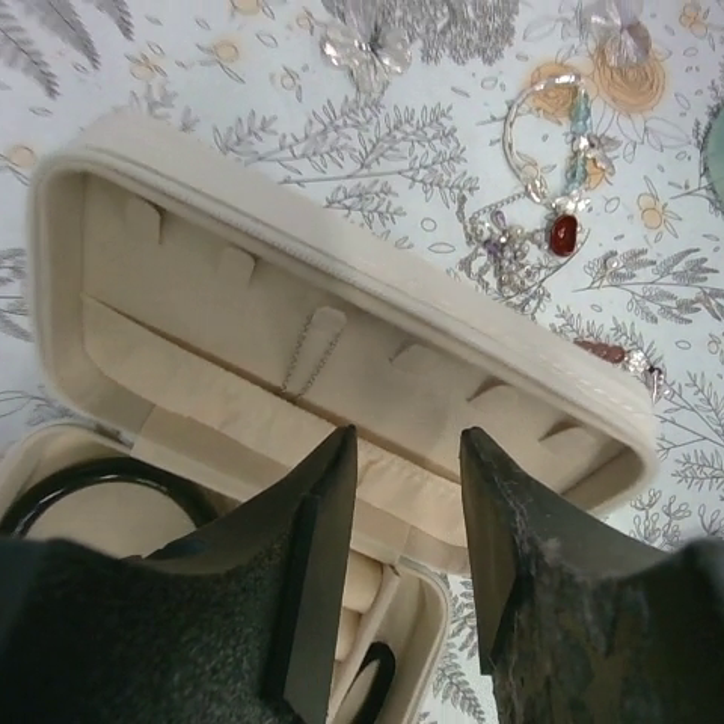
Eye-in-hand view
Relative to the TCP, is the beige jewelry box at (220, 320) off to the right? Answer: no
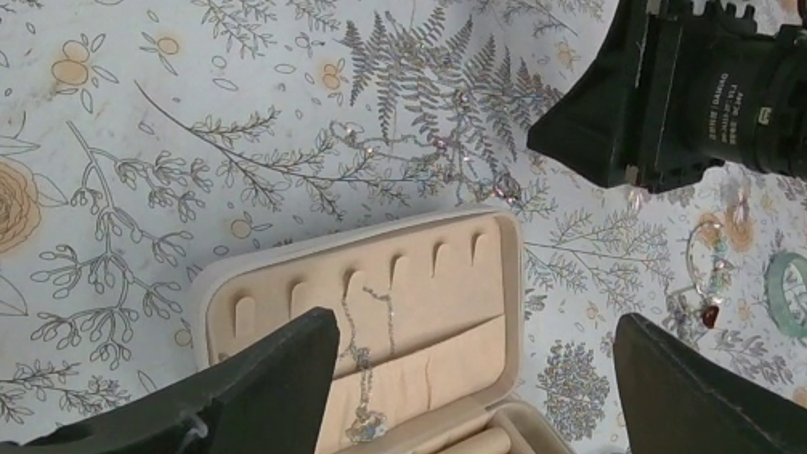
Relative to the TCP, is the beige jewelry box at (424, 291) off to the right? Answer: no
